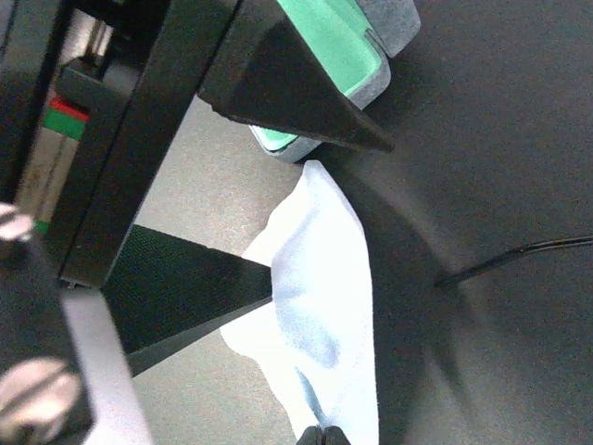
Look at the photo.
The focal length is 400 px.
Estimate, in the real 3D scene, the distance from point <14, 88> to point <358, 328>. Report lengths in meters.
Roughly 0.110 m.

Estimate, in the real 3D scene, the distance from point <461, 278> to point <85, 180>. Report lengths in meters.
Roughly 0.134 m.

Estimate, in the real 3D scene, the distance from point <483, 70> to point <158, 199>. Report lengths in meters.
Roughly 0.182 m.

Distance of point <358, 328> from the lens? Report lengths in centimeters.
Roughly 13.3 cm.

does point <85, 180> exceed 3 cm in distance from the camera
Yep.

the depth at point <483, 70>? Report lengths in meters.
Roughly 0.162 m.

